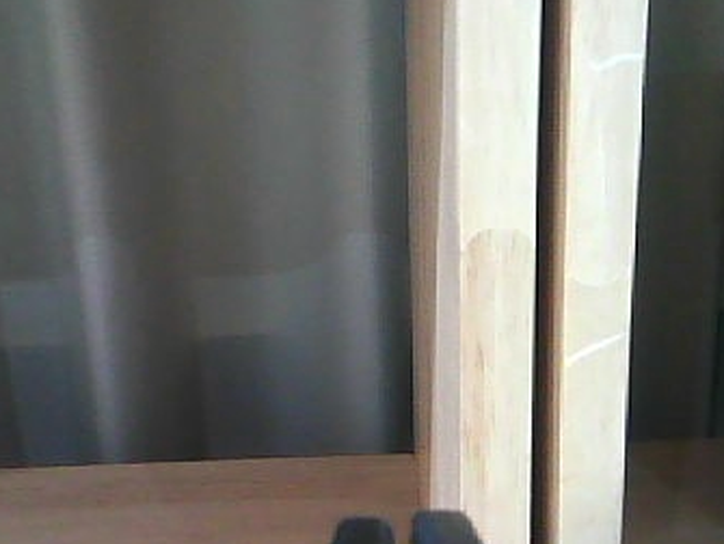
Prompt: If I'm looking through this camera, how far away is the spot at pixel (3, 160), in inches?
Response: Close to 24.1 in.

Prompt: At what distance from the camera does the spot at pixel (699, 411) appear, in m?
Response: 0.629 m from the camera.

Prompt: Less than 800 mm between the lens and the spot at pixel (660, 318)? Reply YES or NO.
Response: YES.

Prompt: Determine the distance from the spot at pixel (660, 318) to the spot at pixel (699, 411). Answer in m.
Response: 0.063 m or so.

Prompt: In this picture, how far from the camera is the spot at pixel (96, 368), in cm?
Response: It's about 64.1 cm away.

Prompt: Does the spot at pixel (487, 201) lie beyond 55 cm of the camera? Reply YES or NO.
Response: NO.

